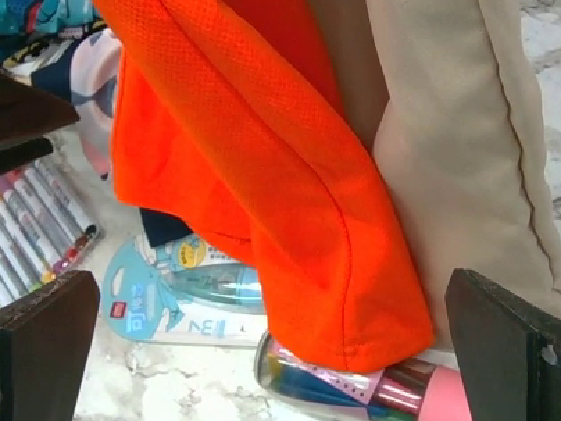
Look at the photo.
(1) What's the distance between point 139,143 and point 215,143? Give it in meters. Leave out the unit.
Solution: 0.167
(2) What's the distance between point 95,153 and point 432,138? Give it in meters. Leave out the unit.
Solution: 0.317
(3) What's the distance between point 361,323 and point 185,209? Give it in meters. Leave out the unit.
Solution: 0.152
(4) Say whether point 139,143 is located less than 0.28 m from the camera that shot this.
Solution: Nope.
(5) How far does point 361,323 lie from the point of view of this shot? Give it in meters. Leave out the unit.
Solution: 0.287
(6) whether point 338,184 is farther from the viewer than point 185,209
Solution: Nope.
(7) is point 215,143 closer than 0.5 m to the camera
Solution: Yep.
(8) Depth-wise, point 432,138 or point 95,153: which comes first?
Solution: point 432,138
